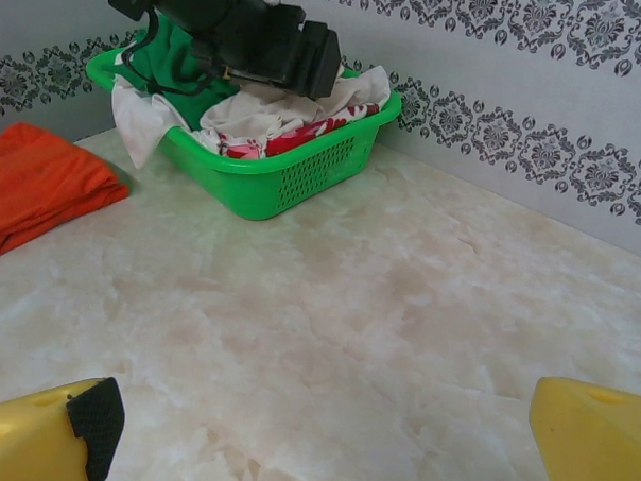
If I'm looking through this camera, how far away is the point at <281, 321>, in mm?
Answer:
about 365 millimetres
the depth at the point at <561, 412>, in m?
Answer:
about 0.082 metres
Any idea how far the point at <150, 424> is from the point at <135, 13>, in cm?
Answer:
about 27.5 centimetres
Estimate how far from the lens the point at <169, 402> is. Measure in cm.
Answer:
about 30.6 centimetres
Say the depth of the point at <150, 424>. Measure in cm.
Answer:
about 29.3 centimetres
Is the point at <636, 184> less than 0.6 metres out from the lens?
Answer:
yes
